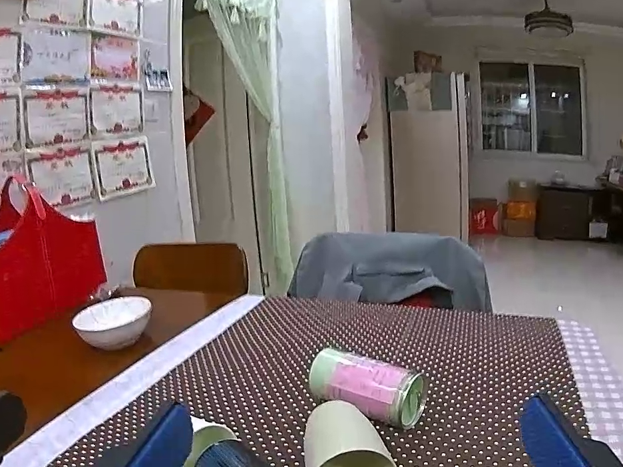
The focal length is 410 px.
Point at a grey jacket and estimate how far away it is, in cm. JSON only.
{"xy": [345, 266], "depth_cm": 106.1}
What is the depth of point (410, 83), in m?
3.42
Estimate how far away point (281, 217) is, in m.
2.45
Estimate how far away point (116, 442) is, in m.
0.41
